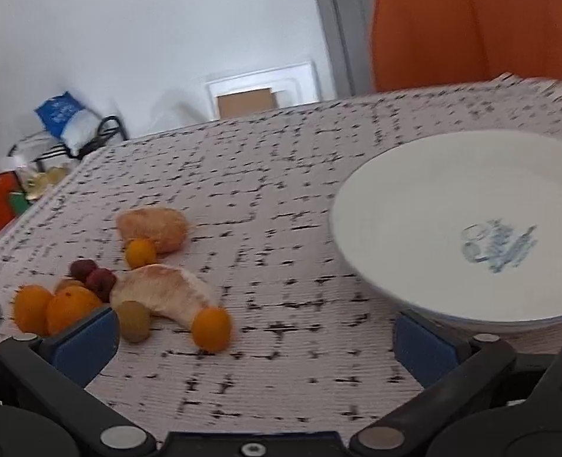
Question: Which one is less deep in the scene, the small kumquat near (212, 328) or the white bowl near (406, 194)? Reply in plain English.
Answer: The nearer one is the small kumquat.

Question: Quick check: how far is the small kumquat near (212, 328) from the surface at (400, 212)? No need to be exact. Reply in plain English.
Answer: 15 cm or so.

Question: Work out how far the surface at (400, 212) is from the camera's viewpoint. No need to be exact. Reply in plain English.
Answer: The depth is 30 cm.

